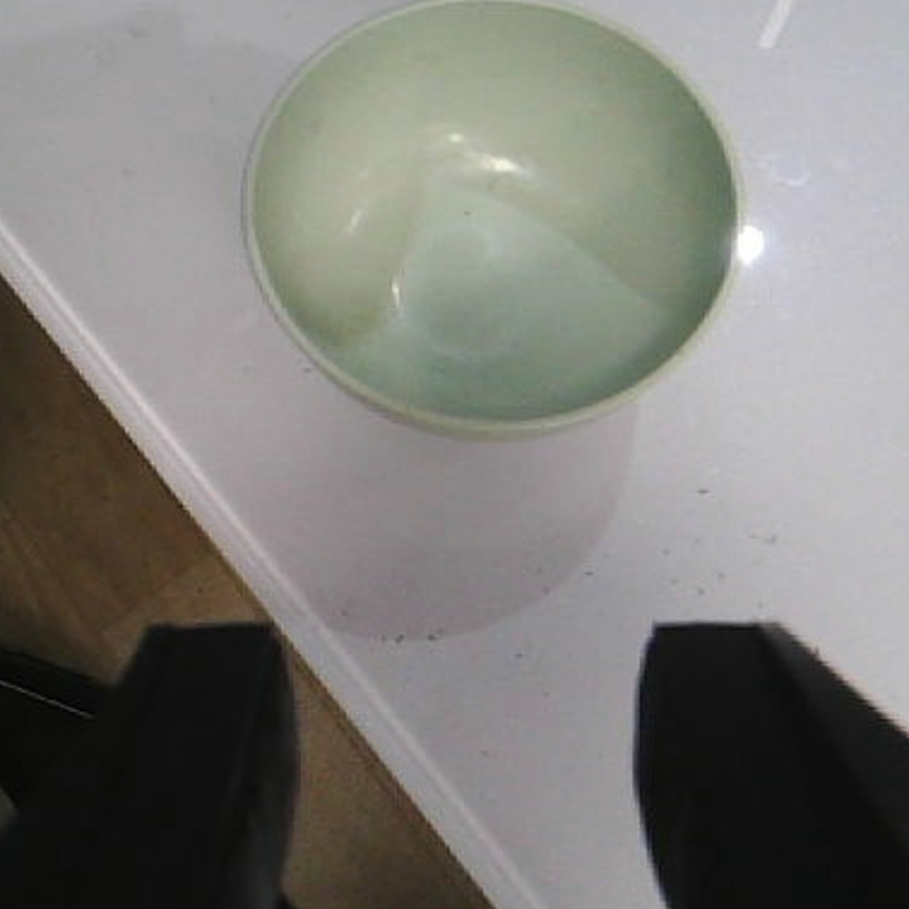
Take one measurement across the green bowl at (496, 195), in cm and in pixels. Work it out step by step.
True span ≈ 12.6 cm
Edge pixels: (326, 49), (655, 377)
Apparent span = sqrt((655 - 326)^2 + (377 - 49)^2) = 465 px
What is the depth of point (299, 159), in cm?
33.0
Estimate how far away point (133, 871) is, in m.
0.079
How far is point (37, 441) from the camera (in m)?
1.289
